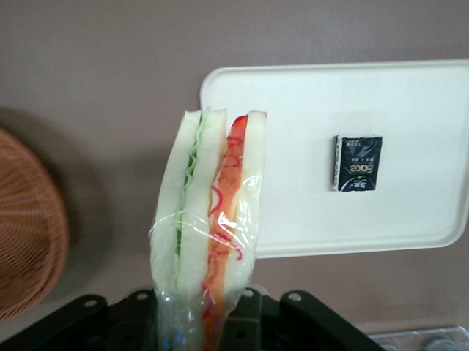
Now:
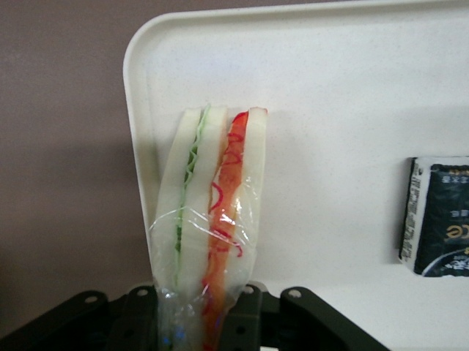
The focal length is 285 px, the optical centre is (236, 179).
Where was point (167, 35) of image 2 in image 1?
[219, 75]
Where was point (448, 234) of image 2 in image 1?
[350, 169]
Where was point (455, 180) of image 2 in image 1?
[351, 144]
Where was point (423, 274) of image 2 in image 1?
[341, 190]
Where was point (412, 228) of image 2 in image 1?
[337, 169]
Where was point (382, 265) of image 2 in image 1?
[325, 192]
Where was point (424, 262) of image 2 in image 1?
[341, 184]
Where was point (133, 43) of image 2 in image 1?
[203, 79]
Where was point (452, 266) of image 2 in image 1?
[353, 185]
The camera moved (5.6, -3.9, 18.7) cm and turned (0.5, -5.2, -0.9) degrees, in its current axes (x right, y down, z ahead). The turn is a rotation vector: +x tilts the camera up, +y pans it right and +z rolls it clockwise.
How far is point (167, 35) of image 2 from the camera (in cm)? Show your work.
In image 1: (219, 75)
Lens distortion: small
Without the rotation = (219, 75) rotated by (-0.5, 5.2, 0.9) degrees = (247, 78)
Shift in x = 247 - 167 = 80 px
Pixels from centre = 247 - 236 = 11 px
Depth = (focal length × move right - pixels from centre × move ahead) / shift = (285 × 5.6 - 11 × 18.7) / 80 = (1596 - 205.7) / 80 = 1390.3 / 80 = 17.4 cm
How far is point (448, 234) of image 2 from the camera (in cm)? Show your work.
In image 1: (350, 169)
Lens distortion: small
Without the rotation = (350, 169) rotated by (-0.5, 5.2, 0.9) degrees = (381, 173)
Shift in x = 381 - 448 = -67 px
Pixels from centre = 381 - 236 = 145 px
Depth = (focal length × move right - pixels from centre × move ahead) / shift = (285 × 5.6 - 145 × 18.7) / (-67) = (1596 - 2711.5) / (-67) = -1115.5 / (-67) = 16.6 cm
